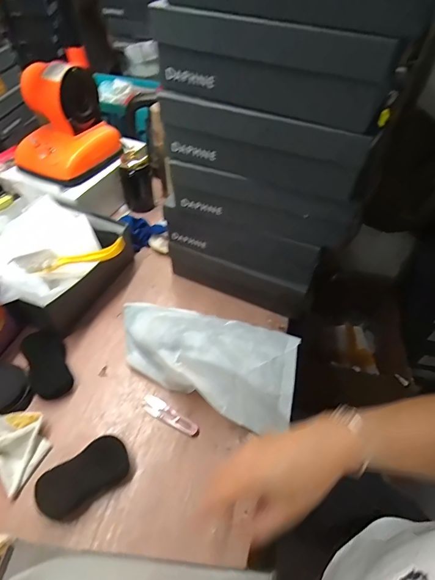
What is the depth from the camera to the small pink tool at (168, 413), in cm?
56.6
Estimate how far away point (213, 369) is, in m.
0.520
